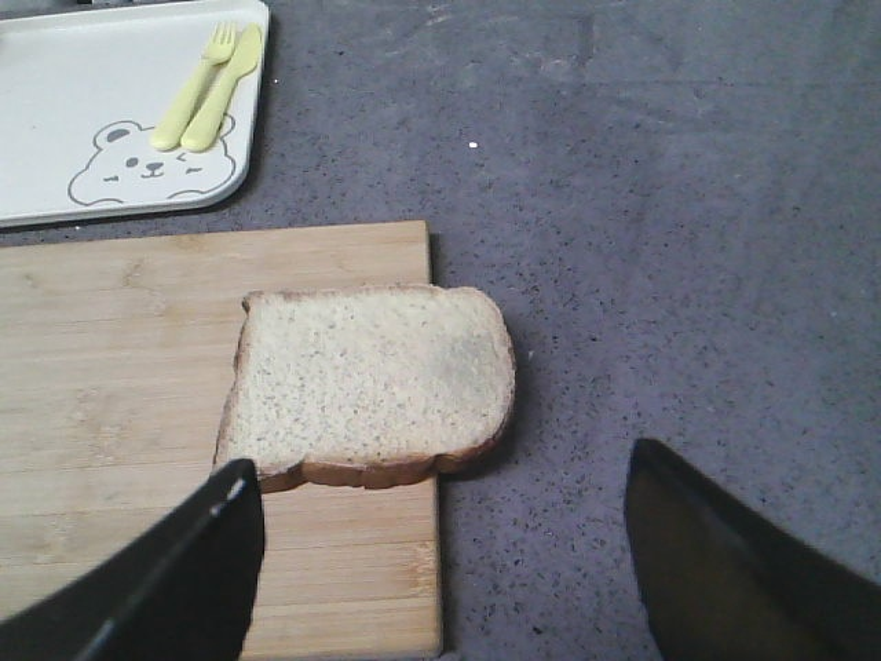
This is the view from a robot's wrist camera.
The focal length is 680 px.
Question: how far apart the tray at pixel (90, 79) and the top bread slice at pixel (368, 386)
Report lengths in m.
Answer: 0.408

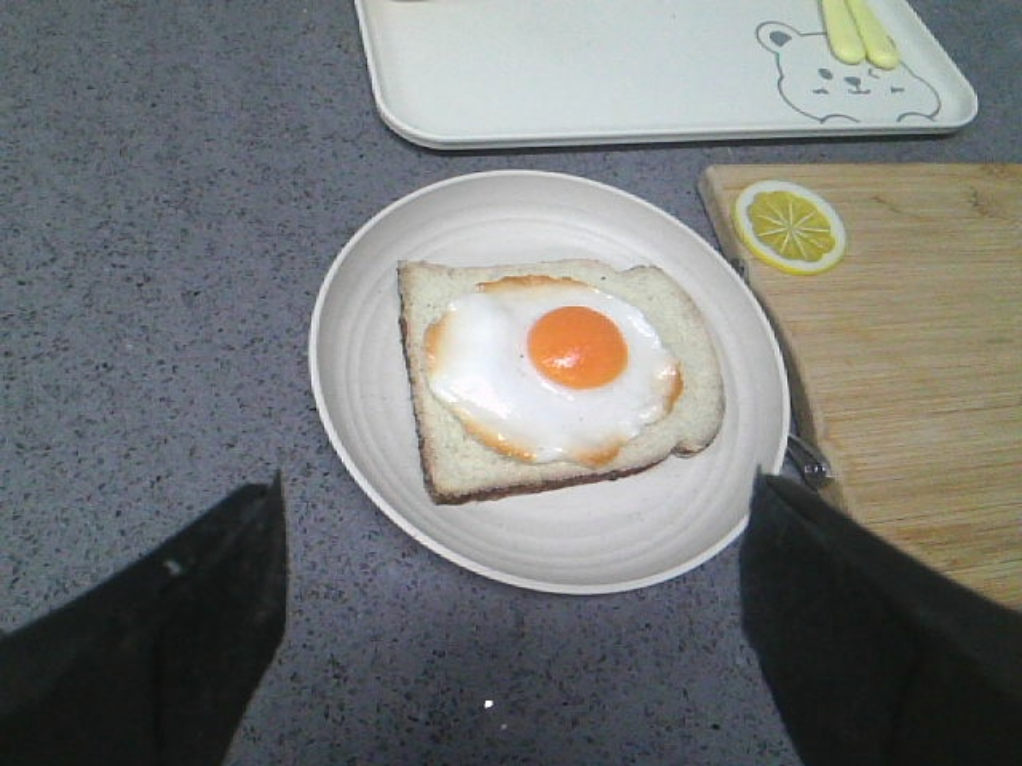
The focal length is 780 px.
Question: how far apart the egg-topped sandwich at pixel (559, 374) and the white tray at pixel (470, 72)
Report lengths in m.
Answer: 0.214

